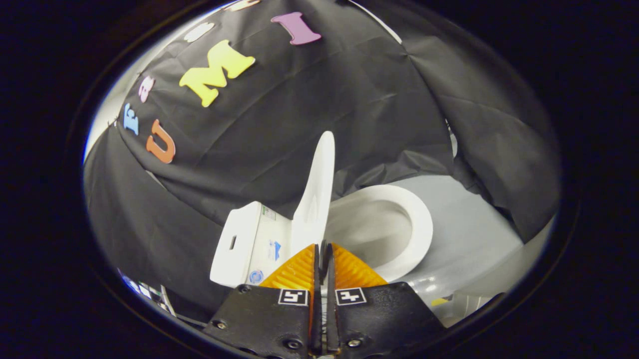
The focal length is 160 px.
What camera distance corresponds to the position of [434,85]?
424 millimetres

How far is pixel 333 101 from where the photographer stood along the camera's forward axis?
0.743m

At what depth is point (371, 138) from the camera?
0.918 m

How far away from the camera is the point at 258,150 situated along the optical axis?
902mm

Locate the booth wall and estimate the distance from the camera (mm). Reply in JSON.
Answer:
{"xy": [299, 109], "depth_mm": 760}

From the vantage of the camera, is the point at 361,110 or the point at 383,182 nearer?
the point at 361,110

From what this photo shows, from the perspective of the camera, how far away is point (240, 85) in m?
0.580

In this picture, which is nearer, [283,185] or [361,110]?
[361,110]

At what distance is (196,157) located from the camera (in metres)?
0.830

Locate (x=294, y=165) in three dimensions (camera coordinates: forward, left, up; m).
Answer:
(1.016, 0.188, 0.123)

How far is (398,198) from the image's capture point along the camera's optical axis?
0.482 meters

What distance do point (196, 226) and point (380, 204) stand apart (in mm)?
1356

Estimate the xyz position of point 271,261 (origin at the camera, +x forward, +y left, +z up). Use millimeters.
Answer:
(433, 168, -291)

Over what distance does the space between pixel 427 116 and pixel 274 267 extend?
1.036m

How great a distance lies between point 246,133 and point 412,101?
0.931 metres

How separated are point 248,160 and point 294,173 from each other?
322 mm

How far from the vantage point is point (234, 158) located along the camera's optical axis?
90.9cm

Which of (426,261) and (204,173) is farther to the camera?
(204,173)
